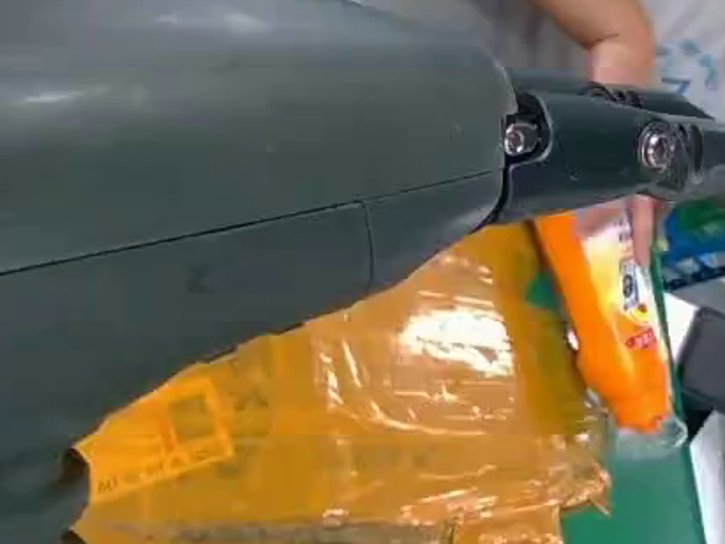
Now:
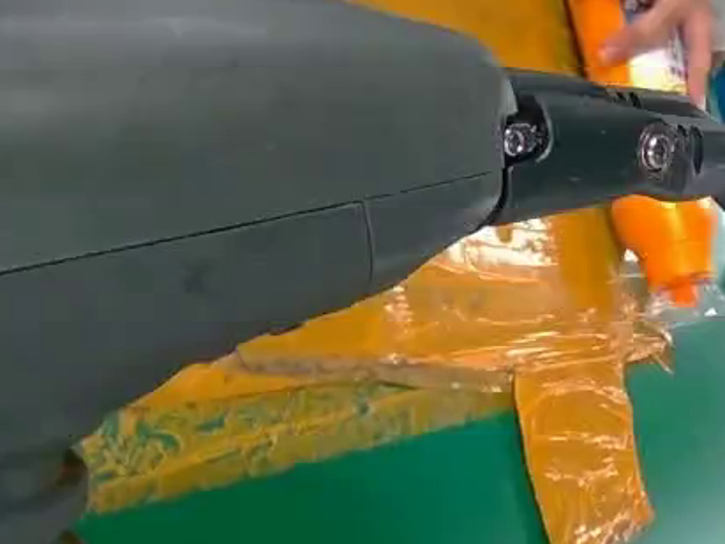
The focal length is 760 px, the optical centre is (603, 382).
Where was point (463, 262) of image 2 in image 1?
[412, 418]
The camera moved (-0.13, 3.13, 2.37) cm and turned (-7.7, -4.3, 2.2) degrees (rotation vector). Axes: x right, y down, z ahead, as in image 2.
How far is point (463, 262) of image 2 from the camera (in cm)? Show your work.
In image 1: (412, 418)
Lens distortion: small
Without the rotation = (412, 418) rotated by (7.7, 4.3, -2.2) degrees = (471, 322)
Shift in y = 322 - 262 = 60 px
Pixels from centre = 322 - 382 = -60 px
Depth = (focal length * move down - pixels from centre * move ahead) / shift = (760 * 3.13 - (-60) * 2.37) / 60 = (2378.8 - (-142.2)) / 60 = 2521 / 60 = 42.0 cm
